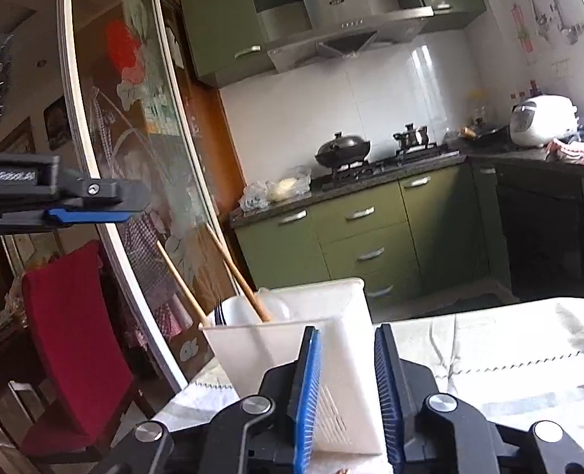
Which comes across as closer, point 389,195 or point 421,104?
point 389,195

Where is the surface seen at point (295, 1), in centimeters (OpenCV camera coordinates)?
(-3.5, -156.8, 196.3)

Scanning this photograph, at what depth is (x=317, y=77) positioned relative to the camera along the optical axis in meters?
2.098

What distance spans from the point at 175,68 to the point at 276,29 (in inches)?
32.20

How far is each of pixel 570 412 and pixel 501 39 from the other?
2.089 metres

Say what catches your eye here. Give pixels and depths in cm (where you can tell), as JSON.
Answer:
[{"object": "red chair", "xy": [72, 356], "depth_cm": 91.0}, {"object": "basket", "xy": [345, 390], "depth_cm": 25.2}, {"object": "glass sliding door", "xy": [135, 151]}]

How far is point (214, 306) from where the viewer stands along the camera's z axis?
1.398 m

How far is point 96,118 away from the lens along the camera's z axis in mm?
891

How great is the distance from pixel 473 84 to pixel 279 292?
2.329 meters

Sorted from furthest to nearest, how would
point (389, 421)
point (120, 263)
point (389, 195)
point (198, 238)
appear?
point (389, 195) → point (198, 238) → point (120, 263) → point (389, 421)

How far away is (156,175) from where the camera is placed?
1.212 m

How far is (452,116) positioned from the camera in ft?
6.725

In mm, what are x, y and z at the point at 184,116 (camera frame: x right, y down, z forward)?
(-529, -577, 1566)

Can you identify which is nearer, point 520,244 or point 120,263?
point 120,263

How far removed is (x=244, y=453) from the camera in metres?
0.062

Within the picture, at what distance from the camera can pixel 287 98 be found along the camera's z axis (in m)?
2.151

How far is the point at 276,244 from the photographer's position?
180.5 cm

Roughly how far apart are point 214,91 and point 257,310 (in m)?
2.144
